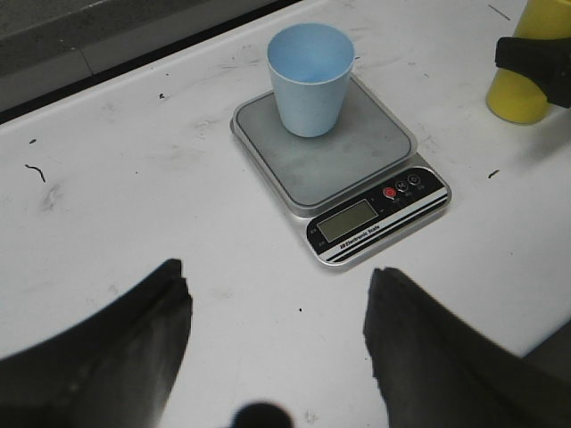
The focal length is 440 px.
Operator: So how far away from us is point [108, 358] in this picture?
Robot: 7.2 centimetres
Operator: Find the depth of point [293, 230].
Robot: 41.5 centimetres
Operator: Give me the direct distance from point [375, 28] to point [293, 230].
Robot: 31.2 centimetres
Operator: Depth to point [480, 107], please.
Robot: 49.1 centimetres
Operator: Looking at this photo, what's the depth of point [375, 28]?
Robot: 56.8 centimetres
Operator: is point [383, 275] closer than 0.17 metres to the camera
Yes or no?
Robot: yes
